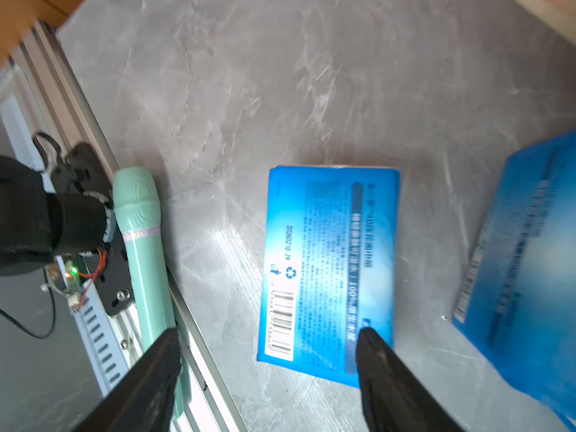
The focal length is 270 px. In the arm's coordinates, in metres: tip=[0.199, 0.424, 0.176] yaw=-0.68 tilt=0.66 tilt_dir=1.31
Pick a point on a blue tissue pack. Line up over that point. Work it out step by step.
Blue tissue pack: at (329, 258)
Where the gripper would land: (311, 290)
Offset right in the image ≈ 0.012 m
Offset up in the image ≈ 0.020 m
Image right, in the arm's axes = (cos(yaw), sin(yaw)) = (cos(-0.68), sin(-0.68)) = (0.778, -0.629)
Image up, in the arm's axes = (-sin(yaw), cos(yaw)) = (0.629, 0.778)
Move = offset right * image right + offset up * image up = 0.012 * (0.778, -0.629) + 0.020 * (0.629, 0.778) = (0.022, 0.008) m
Target = tip + move = (0.199, 0.424) + (0.022, 0.008) = (0.221, 0.432) m
Distance to move = sqrt(0.022^2 + 0.008^2) = 0.023 m
Lined up before the move (within 0.02 m)? 0.023 >= 0.02, so no
